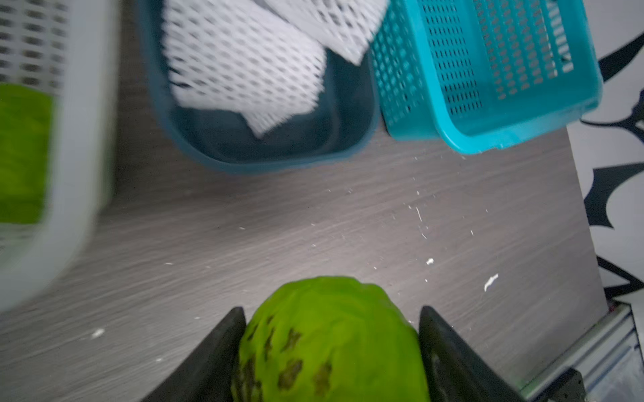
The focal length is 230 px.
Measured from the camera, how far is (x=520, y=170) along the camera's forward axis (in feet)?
1.178

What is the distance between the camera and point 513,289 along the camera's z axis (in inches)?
12.98

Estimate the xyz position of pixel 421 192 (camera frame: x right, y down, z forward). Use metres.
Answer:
(0.118, -0.001, 0.284)

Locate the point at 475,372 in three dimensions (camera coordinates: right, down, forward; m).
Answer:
(0.041, 0.046, 0.062)

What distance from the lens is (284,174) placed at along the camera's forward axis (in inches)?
8.85

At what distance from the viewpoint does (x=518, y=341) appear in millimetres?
324

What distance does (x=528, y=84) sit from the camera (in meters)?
0.298

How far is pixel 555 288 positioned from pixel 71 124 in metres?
0.576

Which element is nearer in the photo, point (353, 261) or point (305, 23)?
point (305, 23)

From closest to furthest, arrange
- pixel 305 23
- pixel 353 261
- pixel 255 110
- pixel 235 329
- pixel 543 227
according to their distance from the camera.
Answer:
pixel 235 329 < pixel 305 23 < pixel 255 110 < pixel 353 261 < pixel 543 227

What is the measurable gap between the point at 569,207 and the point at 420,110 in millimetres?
416

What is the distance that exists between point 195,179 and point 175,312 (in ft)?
0.342

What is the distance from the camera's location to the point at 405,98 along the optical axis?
214 millimetres

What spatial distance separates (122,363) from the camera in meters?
0.170

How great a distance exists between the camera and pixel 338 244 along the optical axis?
239 mm

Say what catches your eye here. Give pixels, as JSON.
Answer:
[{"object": "blue tub", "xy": [261, 167]}]

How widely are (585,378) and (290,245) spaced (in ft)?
1.693

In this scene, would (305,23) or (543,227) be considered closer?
(305,23)
